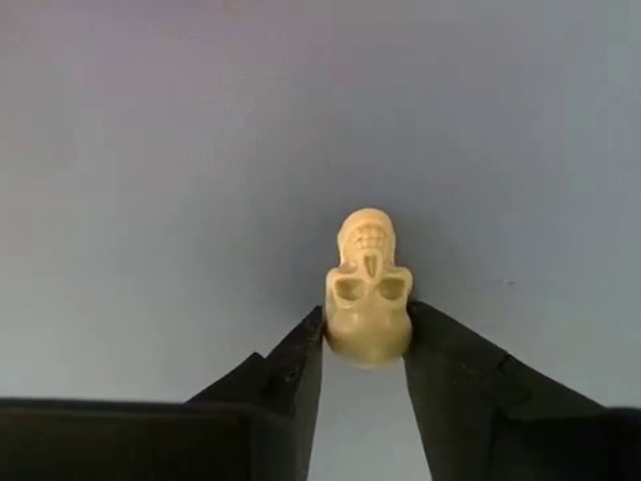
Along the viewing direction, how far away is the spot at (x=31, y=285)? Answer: The depth is 11.2 cm.
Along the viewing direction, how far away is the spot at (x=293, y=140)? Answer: The depth is 9.7 cm.
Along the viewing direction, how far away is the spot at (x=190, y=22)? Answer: The depth is 8.9 cm.
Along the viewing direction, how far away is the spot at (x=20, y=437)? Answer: The depth is 3.5 cm.
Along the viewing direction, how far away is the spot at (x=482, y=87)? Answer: The depth is 9.1 cm.
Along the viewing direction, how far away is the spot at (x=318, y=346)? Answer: The depth is 8.3 cm.
